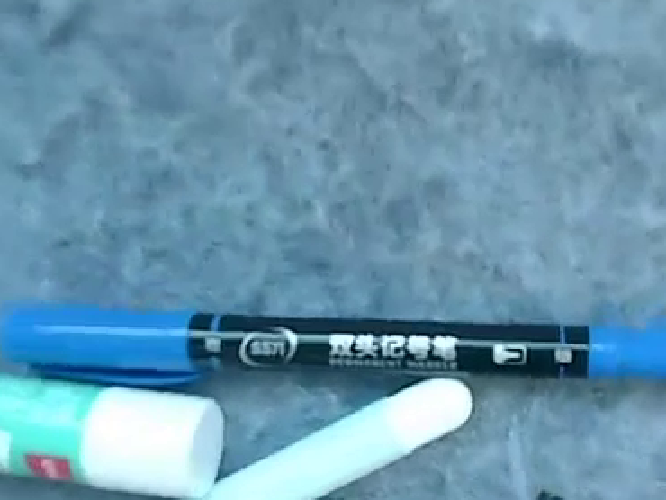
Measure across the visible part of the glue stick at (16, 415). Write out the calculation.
Actual span: about 1.9 cm
Opposite edges: (9, 473), (21, 378)
Apparent span = sqrt((21 - 9)^2 + (473 - 378)^2) = 96 px
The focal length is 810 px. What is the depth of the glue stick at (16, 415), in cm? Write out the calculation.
Distance = focal length * actual span / apparent span = 810 * 1.9 / 96 = 16.0 cm
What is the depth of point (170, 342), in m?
0.154
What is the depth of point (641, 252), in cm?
14.9
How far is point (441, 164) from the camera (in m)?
0.150
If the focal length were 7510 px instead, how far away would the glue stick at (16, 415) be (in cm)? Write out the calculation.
Distance = focal length * actual span / apparent span = 7510 * 1.9 / 96 = 148.6 cm
